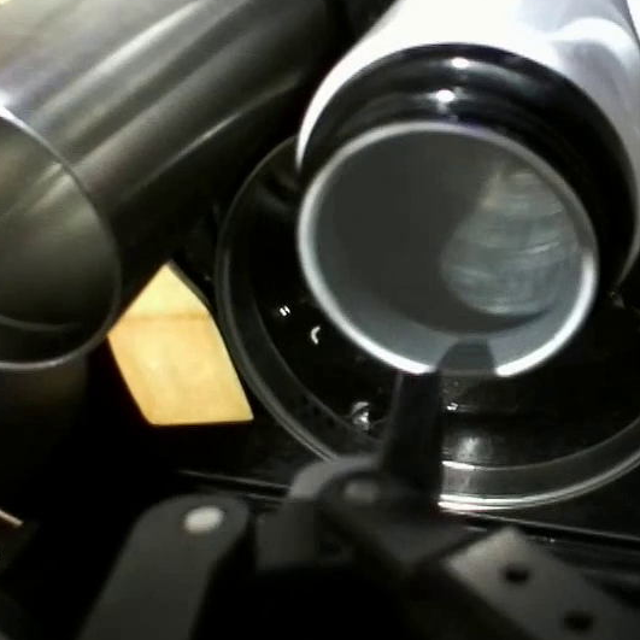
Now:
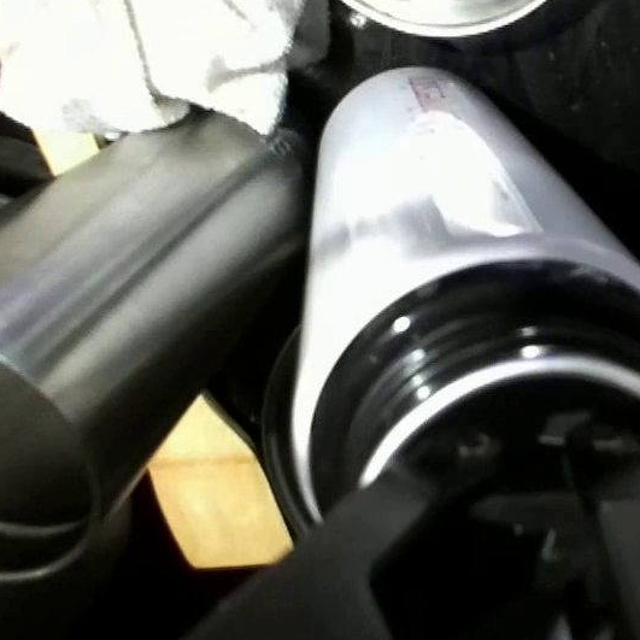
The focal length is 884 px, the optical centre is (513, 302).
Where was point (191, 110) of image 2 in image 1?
out of view
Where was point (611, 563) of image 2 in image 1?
on the gripper
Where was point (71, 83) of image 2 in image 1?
out of view
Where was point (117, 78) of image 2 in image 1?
out of view
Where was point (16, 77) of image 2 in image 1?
out of view
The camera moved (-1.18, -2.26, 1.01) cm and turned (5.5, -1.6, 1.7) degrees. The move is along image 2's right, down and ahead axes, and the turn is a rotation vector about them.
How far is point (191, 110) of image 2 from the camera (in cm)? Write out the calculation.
Same point in image 1: out of view, so can't triangulate
Depth: about 29.9 cm
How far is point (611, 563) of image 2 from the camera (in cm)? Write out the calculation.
Same point in image 1: it moves with the camera, so can't triangulate
Depth: about 9.6 cm
